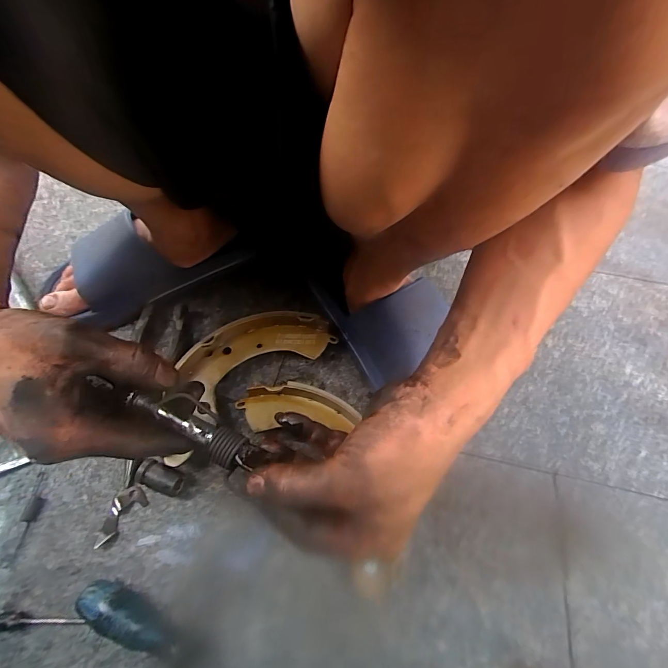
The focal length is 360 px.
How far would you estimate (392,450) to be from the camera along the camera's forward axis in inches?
7.36

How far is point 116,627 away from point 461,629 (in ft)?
0.871

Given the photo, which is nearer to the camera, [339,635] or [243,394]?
[339,635]

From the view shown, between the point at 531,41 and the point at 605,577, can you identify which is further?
the point at 605,577

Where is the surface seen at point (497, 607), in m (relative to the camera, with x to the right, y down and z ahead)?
(0.136, 0.227, 0.300)

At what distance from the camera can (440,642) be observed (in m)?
0.289

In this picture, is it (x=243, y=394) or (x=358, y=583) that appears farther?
(x=243, y=394)

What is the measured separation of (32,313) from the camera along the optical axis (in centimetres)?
20.1

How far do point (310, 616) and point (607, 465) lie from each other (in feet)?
1.060

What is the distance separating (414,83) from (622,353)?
0.476m

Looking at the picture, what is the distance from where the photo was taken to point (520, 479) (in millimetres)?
361

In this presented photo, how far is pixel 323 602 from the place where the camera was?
315 millimetres

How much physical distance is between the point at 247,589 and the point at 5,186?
0.371 meters

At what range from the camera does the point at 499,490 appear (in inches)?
13.87

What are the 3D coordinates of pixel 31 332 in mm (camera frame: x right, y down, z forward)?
(-158, -1, 189)

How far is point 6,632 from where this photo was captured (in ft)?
0.921

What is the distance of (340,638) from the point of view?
30.0cm

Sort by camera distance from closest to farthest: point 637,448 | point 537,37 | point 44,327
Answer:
point 537,37
point 44,327
point 637,448

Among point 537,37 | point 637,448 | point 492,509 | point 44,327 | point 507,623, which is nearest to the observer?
point 537,37

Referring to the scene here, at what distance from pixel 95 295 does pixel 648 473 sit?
61.4 centimetres

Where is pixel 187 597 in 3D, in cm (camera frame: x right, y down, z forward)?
(-12.1, 21.7, 29.9)

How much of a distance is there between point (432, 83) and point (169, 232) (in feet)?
1.073

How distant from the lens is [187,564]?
0.311 m
